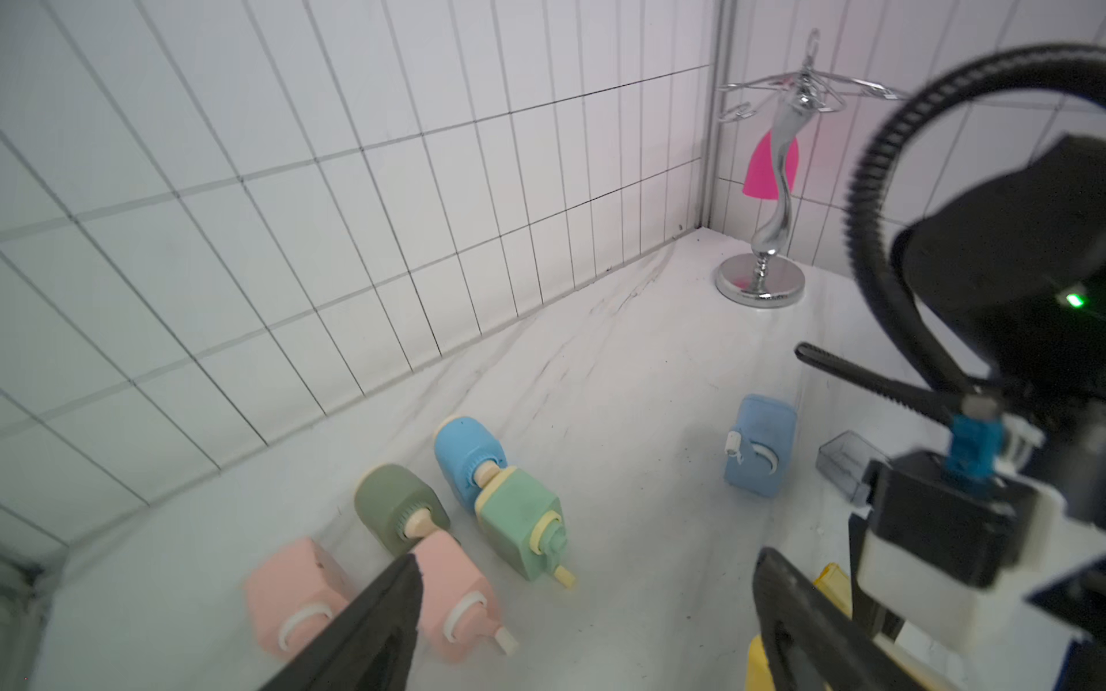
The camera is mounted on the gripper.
How big is the bright blue sharpener seen at x=762, y=433 along its longest side? Tell me briefly.
Answer: 0.092m or so.
Can you tell me which is farther away, the pink sharpener seen at x=297, y=588 or the bright blue sharpener seen at x=762, y=433? Tell me briefly.
Answer: I'd go with the bright blue sharpener.
Roughly how far is the pink sharpener seen at x=297, y=588 from the bright blue sharpener seen at x=762, y=433 in the actual scene? Tell me briefly.
Answer: Just about 0.413m.
